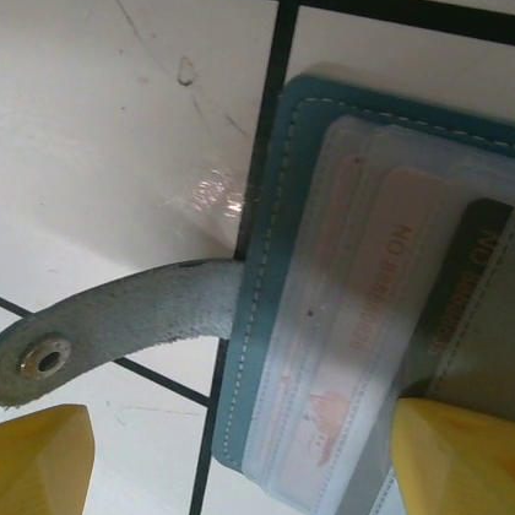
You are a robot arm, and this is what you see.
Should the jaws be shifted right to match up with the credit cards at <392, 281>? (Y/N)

Y

